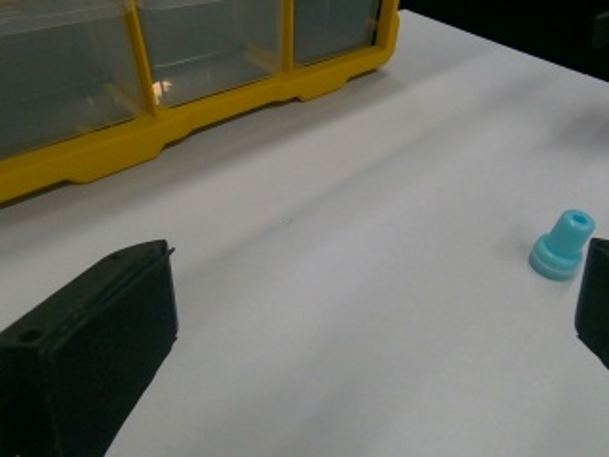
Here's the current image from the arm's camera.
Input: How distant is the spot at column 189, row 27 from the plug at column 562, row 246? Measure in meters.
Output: 0.265 meters
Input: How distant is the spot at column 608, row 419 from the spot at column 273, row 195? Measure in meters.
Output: 0.211 meters
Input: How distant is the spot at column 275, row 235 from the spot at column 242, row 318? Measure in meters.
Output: 0.060 meters
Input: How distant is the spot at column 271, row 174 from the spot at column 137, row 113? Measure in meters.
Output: 0.095 meters
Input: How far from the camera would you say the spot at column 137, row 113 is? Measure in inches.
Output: 11.0 inches
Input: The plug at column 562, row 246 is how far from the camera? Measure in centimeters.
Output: 21.9 centimeters
